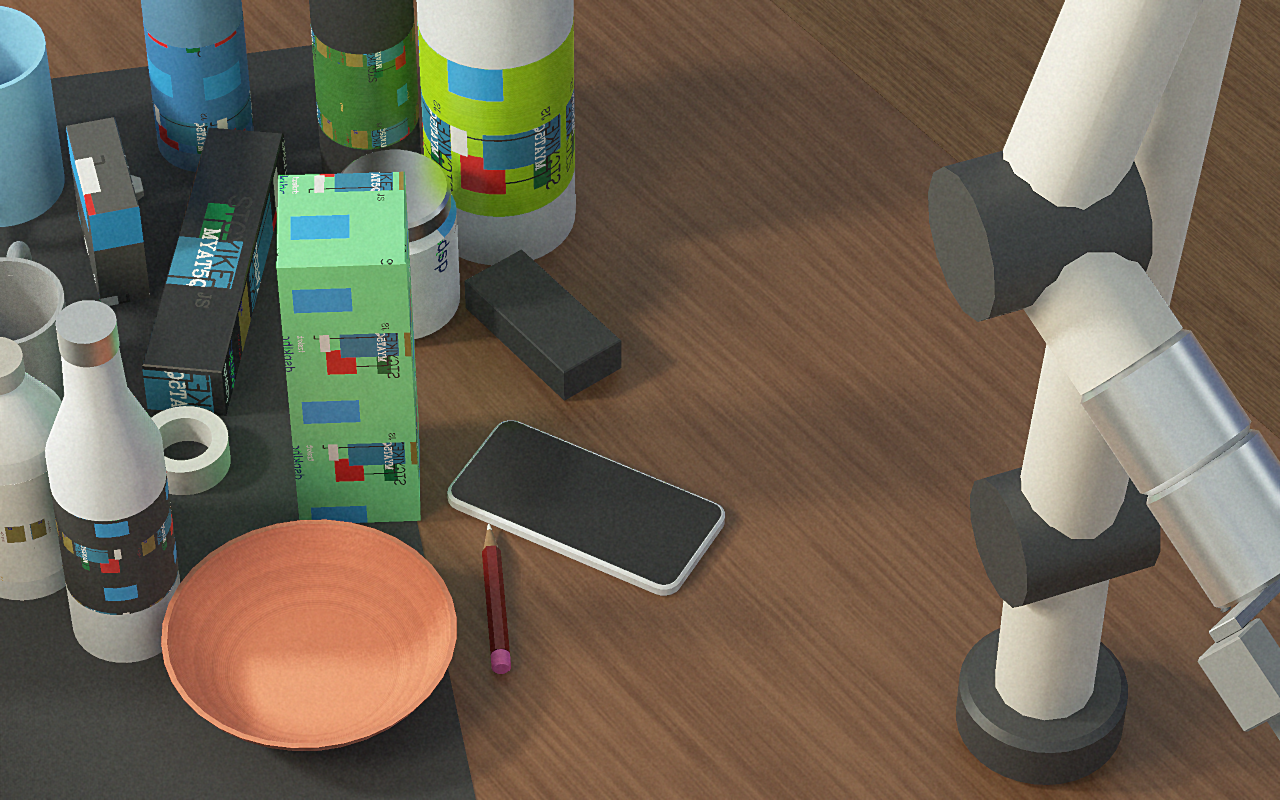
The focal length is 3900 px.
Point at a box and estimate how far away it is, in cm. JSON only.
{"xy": [543, 324], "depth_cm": 222.3}
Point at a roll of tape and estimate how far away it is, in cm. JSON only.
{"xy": [199, 431], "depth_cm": 218.4}
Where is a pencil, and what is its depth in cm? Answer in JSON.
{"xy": [495, 605], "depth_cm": 210.0}
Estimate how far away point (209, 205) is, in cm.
226.8
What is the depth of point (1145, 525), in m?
1.919
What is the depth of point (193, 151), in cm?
232.8
